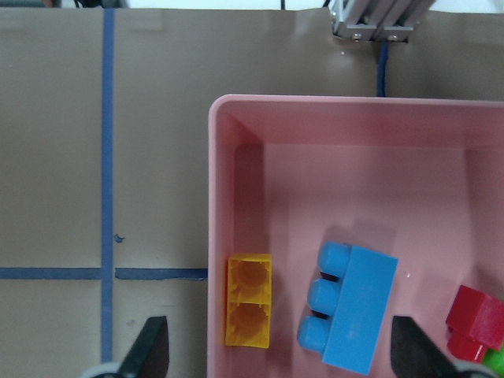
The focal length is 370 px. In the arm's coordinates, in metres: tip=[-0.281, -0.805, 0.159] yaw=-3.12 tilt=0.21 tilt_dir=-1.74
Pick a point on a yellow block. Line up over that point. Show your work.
Yellow block: pixel (249, 269)
Where the gripper would land: (266, 282)
Error right in the picture ≈ -0.013 m
Error up in the picture ≈ 0.009 m
Picture right, in the arm's axes = (cos(yaw), sin(yaw)) = (cos(-3.12), sin(-3.12)) = (-1.000, -0.022)
Picture up, in the arm's axes = (-sin(yaw), cos(yaw)) = (0.022, -1.000)
Move = error right · picture right + error up · picture up = -0.013 · (-1.000, -0.022) + 0.009 · (0.022, -1.000) = (0.013, -0.009) m
Goal = tip + move = (-0.281, -0.805) + (0.013, -0.009) = (-0.268, -0.814) m
Length of the move = √(0.013² + (-0.009)²) = 0.016 m
Lined up before the move (within 0.02 m)? 0.016 < 0.02, so yes
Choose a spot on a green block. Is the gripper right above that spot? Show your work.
Green block: pixel (492, 361)
Where the gripper would land: (266, 282)
Error right in the picture ≈ 0.186 m
Error up in the picture ≈ -0.074 m
Picture right, in the arm's axes = (cos(yaw), sin(yaw)) = (cos(-3.12), sin(-3.12)) = (-1.000, -0.022)
Picture up, in the arm's axes = (-sin(yaw), cos(yaw)) = (0.022, -1.000)
Move = error right · picture right + error up · picture up = 0.186 · (-1.000, -0.022) + (-0.074) · (0.022, -1.000) = (-0.188, 0.070) m
Goal = tip + move = (-0.281, -0.805) + (-0.188, 0.070) = (-0.469, -0.735) m
Length of the move = √((-0.188)² + 0.070²) = 0.201 m
Lined up (within 0.02 m)? 0.201 ≥ 0.02, so no
